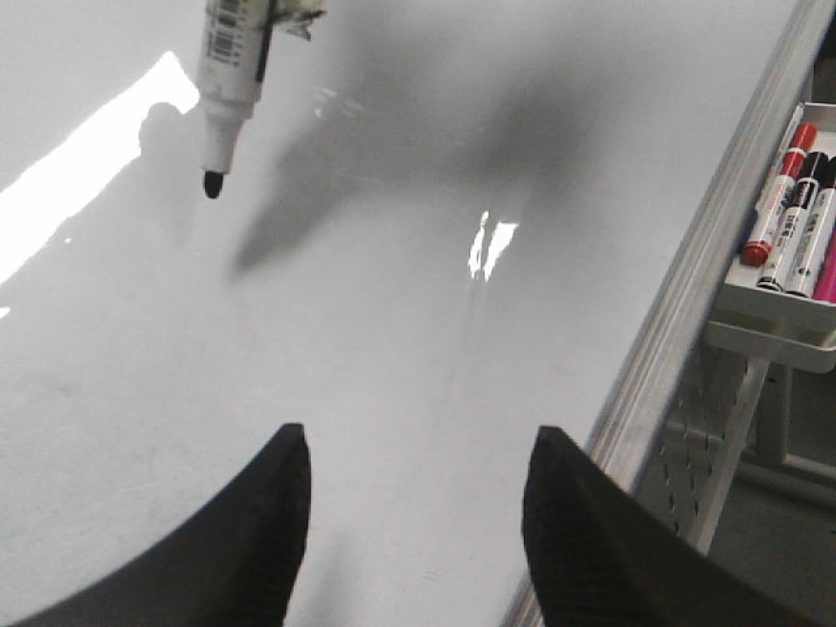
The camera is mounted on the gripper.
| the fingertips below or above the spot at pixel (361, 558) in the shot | Above |
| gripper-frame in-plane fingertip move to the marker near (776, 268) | Right by 9 in, down by 3 in |
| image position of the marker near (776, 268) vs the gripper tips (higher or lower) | Higher |
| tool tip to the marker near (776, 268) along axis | 12 in |
